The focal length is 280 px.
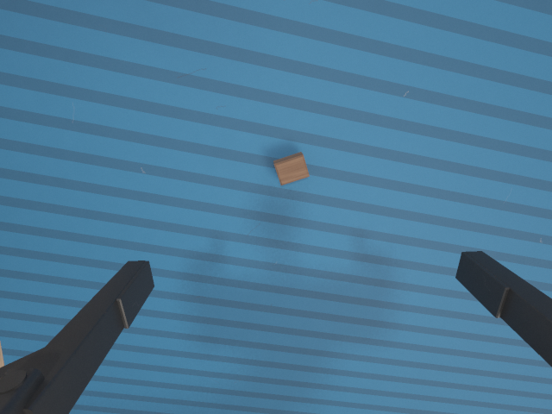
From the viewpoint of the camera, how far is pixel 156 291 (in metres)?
0.29

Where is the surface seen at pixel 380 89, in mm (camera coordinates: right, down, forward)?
(85, -96, 231)

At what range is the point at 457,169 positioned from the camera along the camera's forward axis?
10.08 inches

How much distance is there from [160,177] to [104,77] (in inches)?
3.41

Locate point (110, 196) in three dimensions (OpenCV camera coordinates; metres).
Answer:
(-0.148, -0.010, 0.254)

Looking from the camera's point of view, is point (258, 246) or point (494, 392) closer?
point (258, 246)

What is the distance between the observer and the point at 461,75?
22.9cm

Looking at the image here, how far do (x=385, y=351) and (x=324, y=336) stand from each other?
76 millimetres

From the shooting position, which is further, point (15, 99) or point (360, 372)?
point (360, 372)

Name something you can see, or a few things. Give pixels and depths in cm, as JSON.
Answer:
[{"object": "block", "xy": [291, 168], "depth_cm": 23.4}]

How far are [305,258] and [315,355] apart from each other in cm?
13.0

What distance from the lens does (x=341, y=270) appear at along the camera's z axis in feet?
0.95

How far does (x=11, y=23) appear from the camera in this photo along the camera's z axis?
0.678 ft

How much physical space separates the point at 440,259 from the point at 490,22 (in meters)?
0.21

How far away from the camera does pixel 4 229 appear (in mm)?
261

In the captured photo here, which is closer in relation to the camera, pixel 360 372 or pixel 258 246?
pixel 258 246

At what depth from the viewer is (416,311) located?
0.31 meters

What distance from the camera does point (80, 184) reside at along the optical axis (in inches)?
9.81
